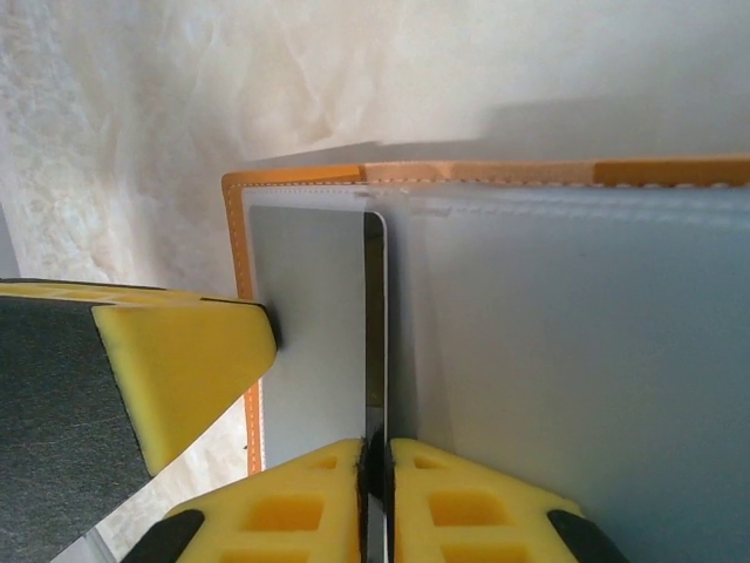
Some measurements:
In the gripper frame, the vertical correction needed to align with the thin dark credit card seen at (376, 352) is 21 millimeters up.
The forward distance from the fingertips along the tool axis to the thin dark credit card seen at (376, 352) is 8 millimeters.
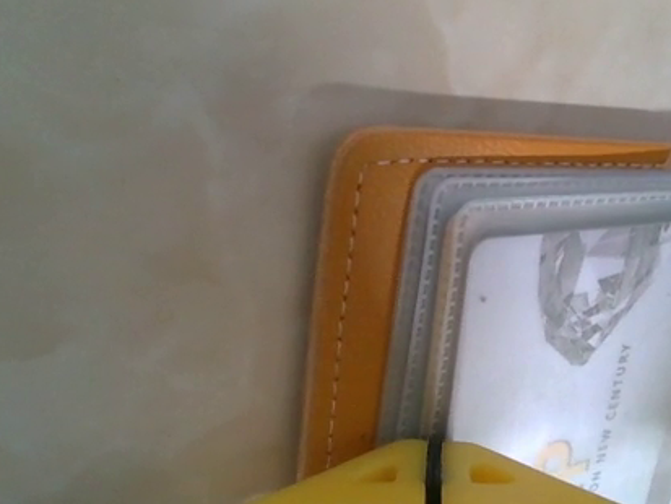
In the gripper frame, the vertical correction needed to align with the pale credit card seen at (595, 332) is 15 millimeters up.
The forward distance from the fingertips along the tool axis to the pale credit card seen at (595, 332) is 14 millimeters.
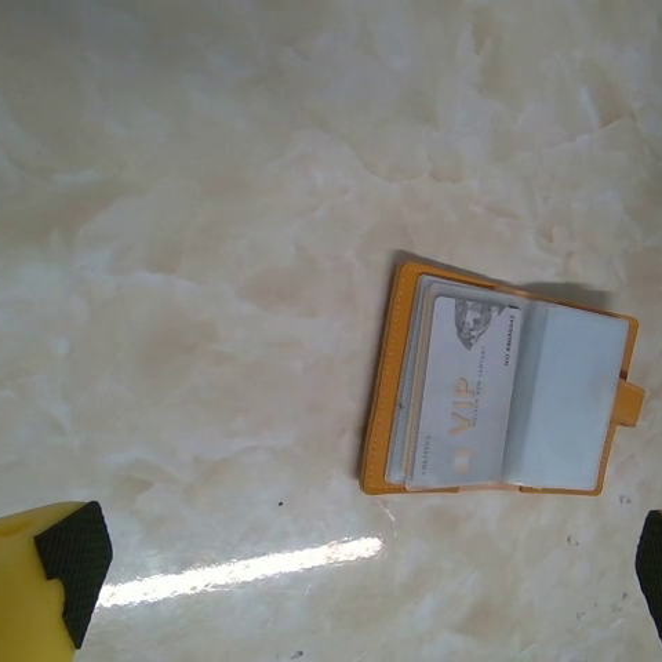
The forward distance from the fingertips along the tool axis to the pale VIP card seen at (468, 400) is 148 millimeters.
